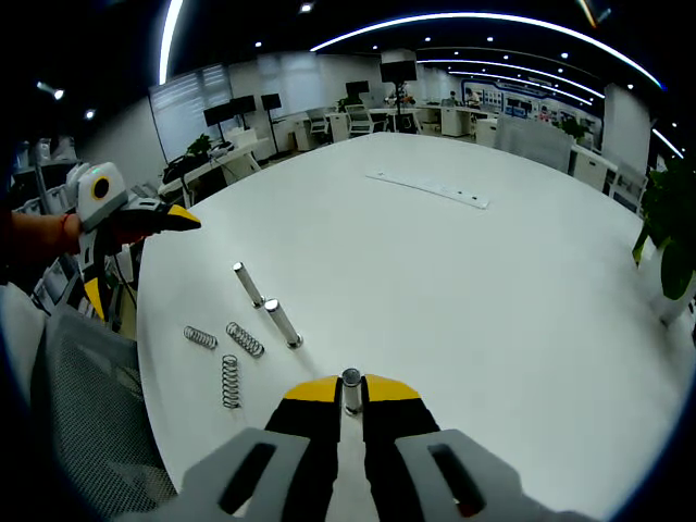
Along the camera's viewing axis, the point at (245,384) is 17.6cm out.
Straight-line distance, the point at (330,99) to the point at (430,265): 579.1cm.
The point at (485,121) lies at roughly 179.7cm from the camera.
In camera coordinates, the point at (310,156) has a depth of 79.2cm.
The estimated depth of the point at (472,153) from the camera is 64.5cm.
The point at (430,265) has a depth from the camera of 26.3cm.
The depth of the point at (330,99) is 435.5cm.
